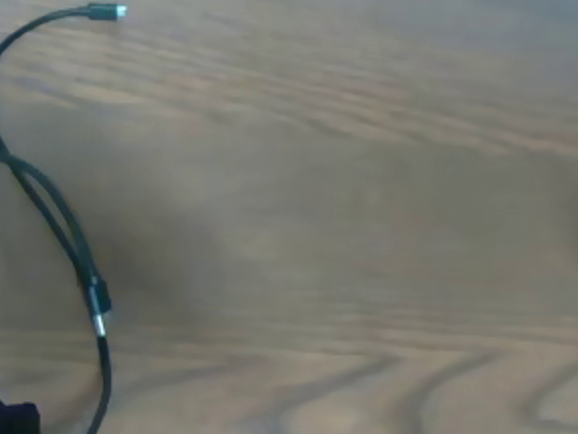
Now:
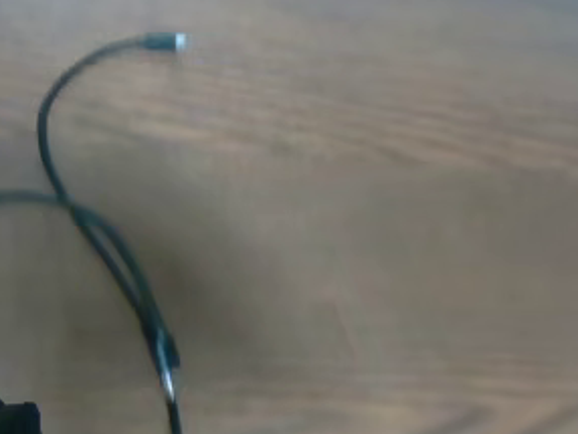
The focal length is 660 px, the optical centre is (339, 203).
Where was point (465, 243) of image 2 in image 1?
[384, 209]
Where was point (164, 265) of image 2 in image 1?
[99, 219]
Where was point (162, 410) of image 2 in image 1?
[93, 350]
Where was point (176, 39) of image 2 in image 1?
[118, 9]
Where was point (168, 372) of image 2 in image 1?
[100, 315]
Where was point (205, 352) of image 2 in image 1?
[135, 298]
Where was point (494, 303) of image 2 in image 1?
[407, 265]
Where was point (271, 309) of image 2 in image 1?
[199, 263]
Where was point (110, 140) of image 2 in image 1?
[50, 101]
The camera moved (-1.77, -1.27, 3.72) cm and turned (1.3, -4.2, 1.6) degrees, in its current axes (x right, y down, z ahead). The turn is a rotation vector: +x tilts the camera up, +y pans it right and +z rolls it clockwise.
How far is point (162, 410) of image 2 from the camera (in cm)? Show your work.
In image 1: (93, 350)
Lens distortion: small
Corrected for the turn = (93, 350) rotated by (-1.3, 4.2, -1.6) degrees = (150, 368)
Disparity in y = 368 - 410 = -42 px
Pixels from centre = 368 - 203 = 165 px
Depth = (focal length * move down - pixels from centre * move ahead) / disparity = (660 * (-1.27) - 165 * 3.72) / (-42) = (-838.2 - 613.8) / (-42) = -1452 / (-42) = 34.6 cm
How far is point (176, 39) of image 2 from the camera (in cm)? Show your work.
In image 1: (118, 9)
Lens distortion: small
Corrected for the turn = (118, 9) rotated by (-1.3, 4.2, -1.6) degrees = (167, 35)
Disparity in x = 167 - 176 = -9 px, too small to triangulate
Depth: about 46.9 cm
